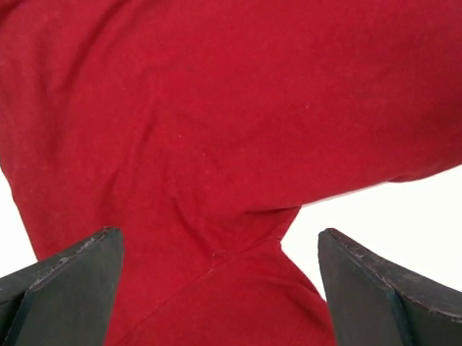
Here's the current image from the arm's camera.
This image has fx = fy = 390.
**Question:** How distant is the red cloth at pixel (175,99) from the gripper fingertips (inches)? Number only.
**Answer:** 10.1

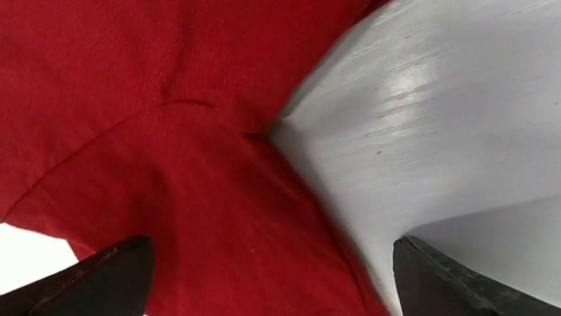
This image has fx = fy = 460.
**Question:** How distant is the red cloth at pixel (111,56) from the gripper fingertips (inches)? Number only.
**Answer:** 3.4

